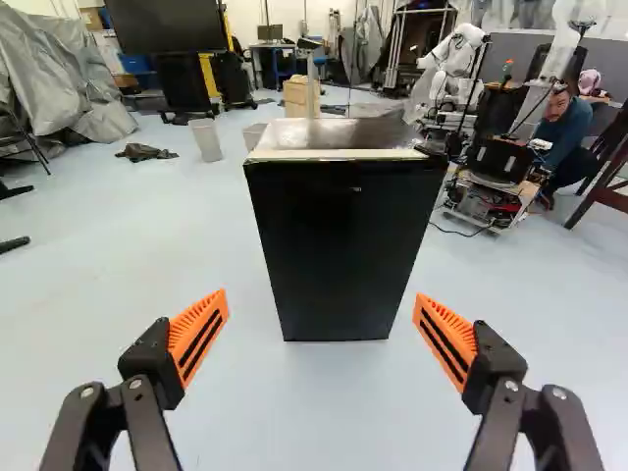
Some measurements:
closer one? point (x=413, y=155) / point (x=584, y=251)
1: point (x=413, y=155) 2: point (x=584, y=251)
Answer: 1
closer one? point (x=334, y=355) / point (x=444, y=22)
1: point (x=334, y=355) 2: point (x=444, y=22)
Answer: 1
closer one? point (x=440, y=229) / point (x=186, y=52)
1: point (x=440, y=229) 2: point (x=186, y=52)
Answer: 1
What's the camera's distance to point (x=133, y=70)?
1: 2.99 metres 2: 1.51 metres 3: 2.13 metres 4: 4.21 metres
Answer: 4
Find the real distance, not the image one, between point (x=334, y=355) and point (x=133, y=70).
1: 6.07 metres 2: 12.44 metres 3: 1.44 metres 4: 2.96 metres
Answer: 1
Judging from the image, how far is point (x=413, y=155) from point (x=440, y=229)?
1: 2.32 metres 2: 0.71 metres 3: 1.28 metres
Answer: 3
